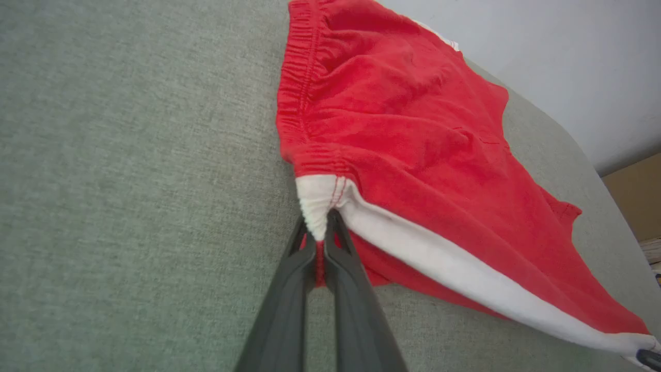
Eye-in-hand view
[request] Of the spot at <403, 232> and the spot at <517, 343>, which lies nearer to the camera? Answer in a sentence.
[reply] It looks like the spot at <403, 232> is nearer.
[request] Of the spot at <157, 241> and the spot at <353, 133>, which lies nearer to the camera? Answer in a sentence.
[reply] It looks like the spot at <157, 241> is nearer.
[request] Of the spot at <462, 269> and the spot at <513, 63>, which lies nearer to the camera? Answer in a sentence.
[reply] It looks like the spot at <462, 269> is nearer.
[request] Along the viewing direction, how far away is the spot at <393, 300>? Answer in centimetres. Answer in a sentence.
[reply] I'd say 15 cm.
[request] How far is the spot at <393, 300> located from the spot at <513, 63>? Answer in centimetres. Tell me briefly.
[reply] Roughly 70 cm.
